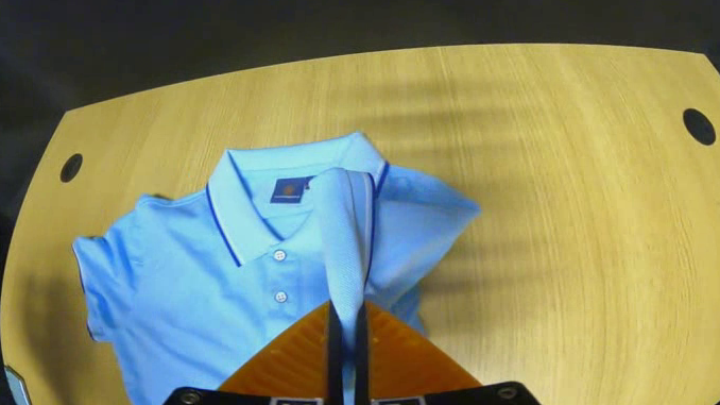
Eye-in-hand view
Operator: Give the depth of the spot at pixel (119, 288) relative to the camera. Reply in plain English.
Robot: 11.2 inches, roughly.
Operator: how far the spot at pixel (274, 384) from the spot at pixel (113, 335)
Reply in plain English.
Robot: roughly 12.0 inches
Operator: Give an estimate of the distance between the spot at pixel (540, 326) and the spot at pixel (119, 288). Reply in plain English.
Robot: Just about 15.4 inches.
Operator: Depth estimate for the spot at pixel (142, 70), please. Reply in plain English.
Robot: Roughly 13.9 inches from the viewpoint.
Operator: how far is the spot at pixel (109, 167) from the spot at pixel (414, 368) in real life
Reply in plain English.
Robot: Best guess: 17.7 inches.
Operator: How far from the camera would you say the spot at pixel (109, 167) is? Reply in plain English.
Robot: The camera is 14.2 inches from the spot at pixel (109, 167).
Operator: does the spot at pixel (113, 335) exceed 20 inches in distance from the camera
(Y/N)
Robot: N
